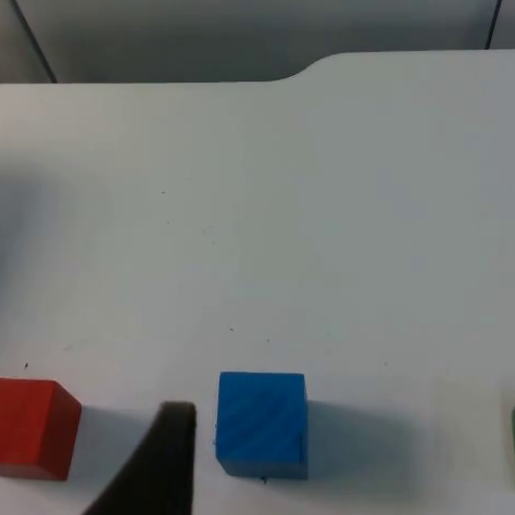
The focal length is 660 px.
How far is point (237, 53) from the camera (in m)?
0.621
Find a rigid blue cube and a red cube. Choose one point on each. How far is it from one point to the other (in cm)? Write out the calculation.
Rigid blue cube: pixel (261, 441), depth: about 36.4 cm
Red cube: pixel (20, 432), depth: about 38.8 cm
Difference across the image: about 13.9 cm
Depth difference = 38.8 - 36.4 = 2.4 cm
Straight-line distance = sqrt(difference across the image^2 + depth difference^2) = sqrt(13.9^2 + 2.4^2) = 14.1 cm
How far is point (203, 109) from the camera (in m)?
0.562
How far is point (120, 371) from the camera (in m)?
0.454
